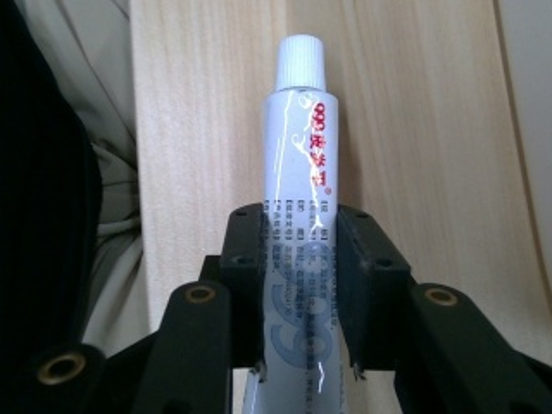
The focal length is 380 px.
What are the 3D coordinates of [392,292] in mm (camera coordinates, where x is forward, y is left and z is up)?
(70, -21, -16)

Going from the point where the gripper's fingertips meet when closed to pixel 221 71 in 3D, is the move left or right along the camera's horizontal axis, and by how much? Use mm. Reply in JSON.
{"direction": "left", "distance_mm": 24}

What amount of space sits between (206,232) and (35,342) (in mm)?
126

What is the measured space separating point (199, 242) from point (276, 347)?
0.202ft

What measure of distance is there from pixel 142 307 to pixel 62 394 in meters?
0.17

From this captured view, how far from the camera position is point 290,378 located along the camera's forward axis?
0.260ft

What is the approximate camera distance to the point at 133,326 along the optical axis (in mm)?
204

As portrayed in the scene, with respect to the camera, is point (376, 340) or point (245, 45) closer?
point (376, 340)

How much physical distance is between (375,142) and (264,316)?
0.08 meters

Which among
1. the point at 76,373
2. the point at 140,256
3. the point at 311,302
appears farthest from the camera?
the point at 140,256

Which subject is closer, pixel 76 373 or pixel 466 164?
pixel 76 373

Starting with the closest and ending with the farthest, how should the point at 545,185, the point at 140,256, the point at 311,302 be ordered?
the point at 311,302 < the point at 545,185 < the point at 140,256

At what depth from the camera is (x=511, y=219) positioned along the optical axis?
128mm

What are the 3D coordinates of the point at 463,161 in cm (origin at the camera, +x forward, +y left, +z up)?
(13.1, -6.4, 1.6)

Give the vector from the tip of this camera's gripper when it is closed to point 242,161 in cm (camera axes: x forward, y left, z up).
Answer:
(2.2, 1.6, 2.3)

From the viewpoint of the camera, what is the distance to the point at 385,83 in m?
0.14

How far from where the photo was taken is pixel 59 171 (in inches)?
7.74

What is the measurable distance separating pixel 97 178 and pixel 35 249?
2.09 inches

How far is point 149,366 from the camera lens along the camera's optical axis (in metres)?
0.05

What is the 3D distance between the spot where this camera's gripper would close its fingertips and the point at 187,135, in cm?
5.4

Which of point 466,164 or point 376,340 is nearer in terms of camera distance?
point 376,340

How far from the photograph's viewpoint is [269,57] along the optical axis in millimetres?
138

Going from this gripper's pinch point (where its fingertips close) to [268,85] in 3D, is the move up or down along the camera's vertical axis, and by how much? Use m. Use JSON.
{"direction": "up", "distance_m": 0.051}

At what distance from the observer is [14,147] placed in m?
0.17

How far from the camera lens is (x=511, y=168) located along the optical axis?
13.0 cm

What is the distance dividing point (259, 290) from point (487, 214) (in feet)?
0.31

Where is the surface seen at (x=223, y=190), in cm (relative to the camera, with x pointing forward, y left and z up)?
(13.3, 1.9, 0.6)
